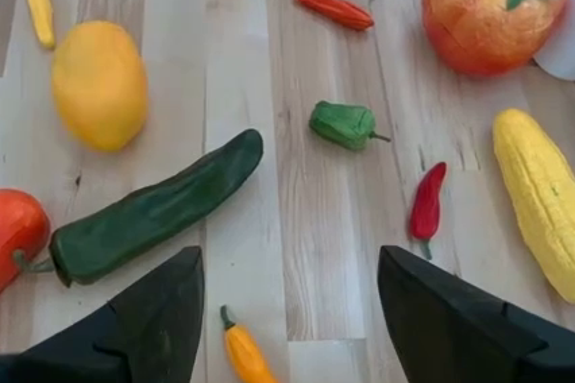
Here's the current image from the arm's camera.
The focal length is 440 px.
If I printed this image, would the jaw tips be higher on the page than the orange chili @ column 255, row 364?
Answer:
yes
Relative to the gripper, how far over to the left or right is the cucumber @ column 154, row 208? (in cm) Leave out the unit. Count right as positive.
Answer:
-6.1
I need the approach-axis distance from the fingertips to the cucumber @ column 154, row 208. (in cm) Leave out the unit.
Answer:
11.6
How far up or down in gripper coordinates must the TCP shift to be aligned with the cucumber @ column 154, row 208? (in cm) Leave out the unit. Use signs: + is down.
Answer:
3.3
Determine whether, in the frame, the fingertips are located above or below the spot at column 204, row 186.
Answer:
below
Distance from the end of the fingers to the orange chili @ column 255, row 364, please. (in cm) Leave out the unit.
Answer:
13.3
